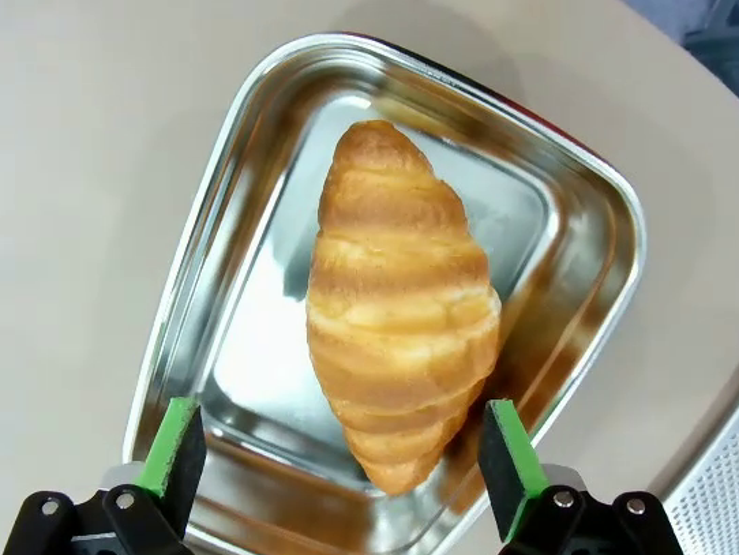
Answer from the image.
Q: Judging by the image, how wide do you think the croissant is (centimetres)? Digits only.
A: 6.1
